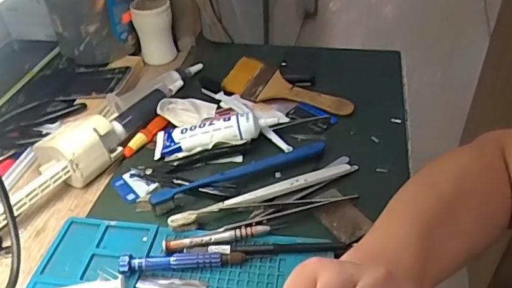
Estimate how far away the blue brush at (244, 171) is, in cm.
46.1
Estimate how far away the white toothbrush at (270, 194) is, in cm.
44.1
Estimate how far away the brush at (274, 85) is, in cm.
56.9
